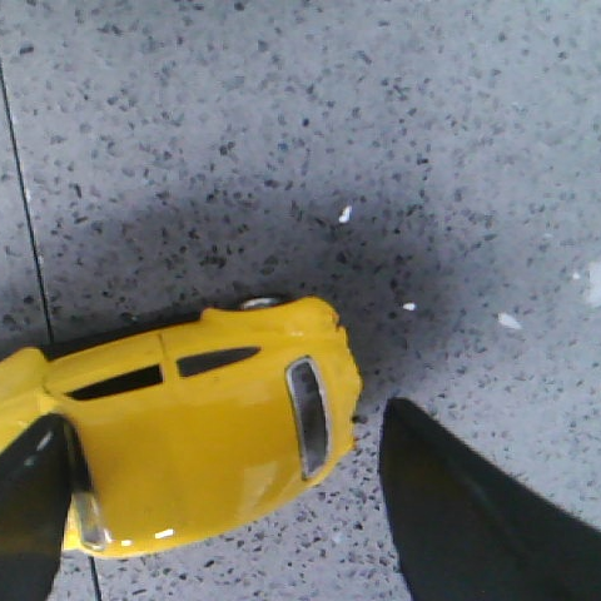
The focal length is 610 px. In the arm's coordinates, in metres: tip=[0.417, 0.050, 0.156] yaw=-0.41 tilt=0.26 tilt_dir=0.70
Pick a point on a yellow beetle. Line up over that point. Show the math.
Yellow beetle: pixel (212, 418)
Going straight down, the gripper lands at: (236, 455)
Gap right in the picture ≈ -0.004 m
Gap up in the picture ≈ 0.007 m
Picture right, in the arm's axes = (cos(yaw), sin(yaw)) = (cos(-0.41), sin(-0.41)) = (0.917, -0.399)
Picture up, in the arm's axes = (-sin(yaw), cos(yaw)) = (0.399, 0.917)
Move = gap right · picture right + gap up · picture up = -0.004 · (0.917, -0.399) + 0.007 · (0.399, 0.917) = (-0.001, 0.008) m
New position = tip + move = (0.417, 0.050) + (-0.001, 0.008) = (0.416, 0.058) m
Length of the move = √((-0.001)² + 0.008²) = 0.008 m
Already lined up (within 0.02 m)? 0.008 < 0.02, so yes
